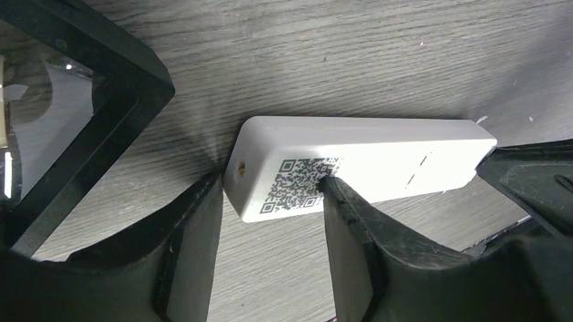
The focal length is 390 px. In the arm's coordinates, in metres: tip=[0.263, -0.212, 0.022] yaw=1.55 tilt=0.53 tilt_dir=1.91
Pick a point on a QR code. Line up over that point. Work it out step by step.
QR code: pixel (295, 194)
Going straight down, the gripper lands at: (269, 180)
Gap right in the image ≈ 0.005 m
Gap up in the image ≈ 0.001 m
Image right, in the arm's axes = (cos(yaw), sin(yaw)) = (cos(1.55), sin(1.55)) = (0.021, 1.000)
Image up, in the arm's axes = (-sin(yaw), cos(yaw)) = (-1.000, 0.021)
Move = gap right * image right + gap up * image up = 0.005 * (0.021, 1.000) + 0.001 * (-1.000, 0.021) = (-0.001, 0.005) m
New position = tip + move = (0.263, -0.212) + (-0.001, 0.005) = (0.262, -0.207) m
Length of the move = sqrt((-0.001)^2 + 0.005^2) = 0.005 m
Lined up to begin with (within 0.02 m)? 0.005 < 0.02, so yes
